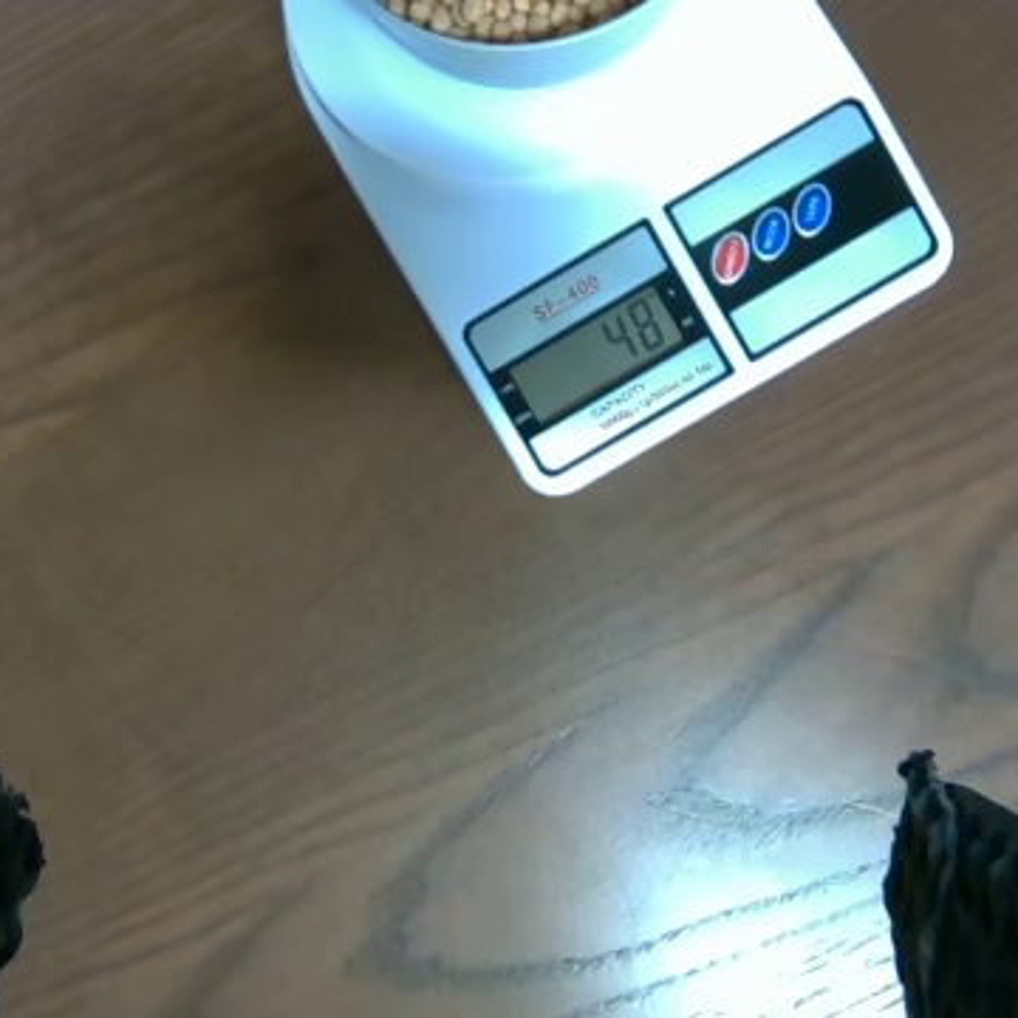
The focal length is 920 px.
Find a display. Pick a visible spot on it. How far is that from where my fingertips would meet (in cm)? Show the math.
Where the fingertips would meet: pixel (458, 836), depth: about 9.5 cm
Display: pixel (626, 337), depth: about 28.5 cm
Forward = object depth - fingertip depth = 28.5 - 9.5 = 19.0 cm
Right of the fingertips: about 5.0 cm
Down from the fingertips: about -8.8 cm
Distance = sqrt(forward^2 + right^2 + down^2) = sqrt(19.0^2 + 5.0^2 + (-8.8)^2) = 21.5 cm
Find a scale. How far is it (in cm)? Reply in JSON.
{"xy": [640, 185], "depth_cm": 28.2}
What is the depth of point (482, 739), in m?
0.30
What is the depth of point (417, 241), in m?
0.29
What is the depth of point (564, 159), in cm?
27.4
